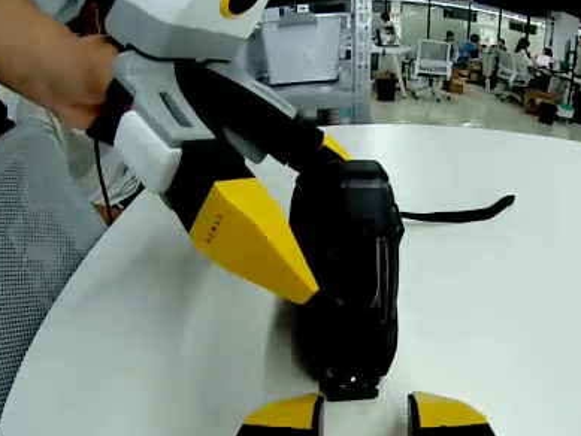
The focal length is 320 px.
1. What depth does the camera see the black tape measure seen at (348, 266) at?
Roughly 11.4 centimeters.
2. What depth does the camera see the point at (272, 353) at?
Roughly 15.9 centimeters.
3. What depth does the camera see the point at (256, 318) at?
Roughly 18.2 centimeters.
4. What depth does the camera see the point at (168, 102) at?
Roughly 11.6 centimeters.
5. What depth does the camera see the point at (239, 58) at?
Roughly 106.9 centimeters.
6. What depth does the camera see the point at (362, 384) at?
Roughly 12.4 centimeters.
